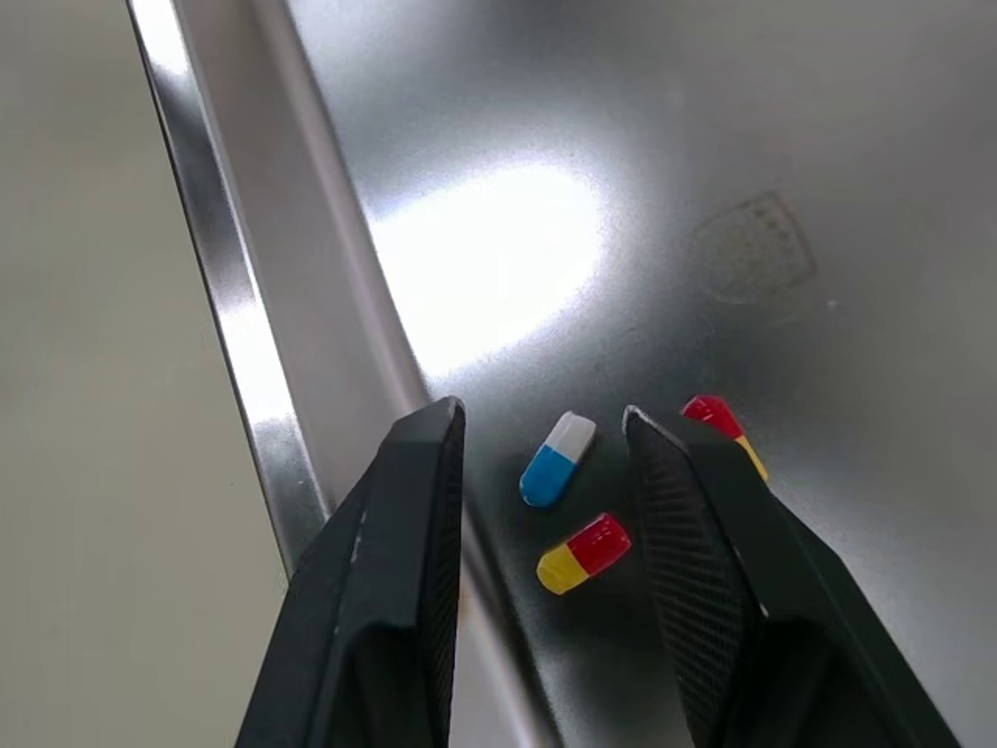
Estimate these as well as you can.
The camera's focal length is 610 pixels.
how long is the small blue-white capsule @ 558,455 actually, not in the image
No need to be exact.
2 centimeters
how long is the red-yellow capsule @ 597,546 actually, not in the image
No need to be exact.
2 centimeters
